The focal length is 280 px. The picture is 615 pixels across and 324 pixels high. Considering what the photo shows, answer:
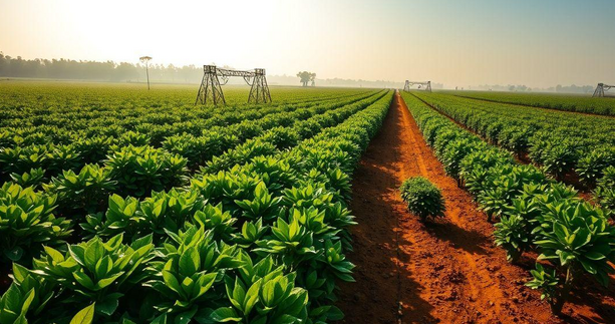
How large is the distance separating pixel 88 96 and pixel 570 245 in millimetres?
51917

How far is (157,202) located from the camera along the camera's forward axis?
3.23 metres

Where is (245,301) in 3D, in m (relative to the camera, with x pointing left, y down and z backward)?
(0.45, 1.01, -2.02)

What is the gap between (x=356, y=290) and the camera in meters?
4.98

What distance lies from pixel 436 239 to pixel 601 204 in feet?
15.3

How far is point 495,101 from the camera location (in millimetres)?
62191

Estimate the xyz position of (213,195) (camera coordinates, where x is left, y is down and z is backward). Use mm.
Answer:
(1432, 500, -4207)

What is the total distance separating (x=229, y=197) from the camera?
4.07 metres

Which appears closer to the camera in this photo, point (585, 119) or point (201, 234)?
point (201, 234)

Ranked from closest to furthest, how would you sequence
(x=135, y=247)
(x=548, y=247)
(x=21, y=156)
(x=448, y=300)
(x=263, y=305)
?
(x=263, y=305) < (x=135, y=247) < (x=548, y=247) < (x=448, y=300) < (x=21, y=156)

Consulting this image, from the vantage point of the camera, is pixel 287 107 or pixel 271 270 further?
pixel 287 107

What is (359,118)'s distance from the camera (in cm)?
1633

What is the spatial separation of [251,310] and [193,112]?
859 inches

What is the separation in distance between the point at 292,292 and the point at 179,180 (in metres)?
4.72

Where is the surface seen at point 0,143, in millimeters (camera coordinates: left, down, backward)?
(8858, -525, -7908)

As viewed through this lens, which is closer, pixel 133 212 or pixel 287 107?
pixel 133 212

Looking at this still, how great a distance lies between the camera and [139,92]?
57333 millimetres

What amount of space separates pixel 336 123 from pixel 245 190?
14890mm

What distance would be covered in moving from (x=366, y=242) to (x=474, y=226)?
3088 mm

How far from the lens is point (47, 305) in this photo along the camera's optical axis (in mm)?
2069

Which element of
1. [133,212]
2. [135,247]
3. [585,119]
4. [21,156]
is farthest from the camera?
[585,119]

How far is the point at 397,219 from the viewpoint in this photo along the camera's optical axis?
7855 mm

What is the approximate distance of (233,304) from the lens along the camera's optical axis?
81.0 inches
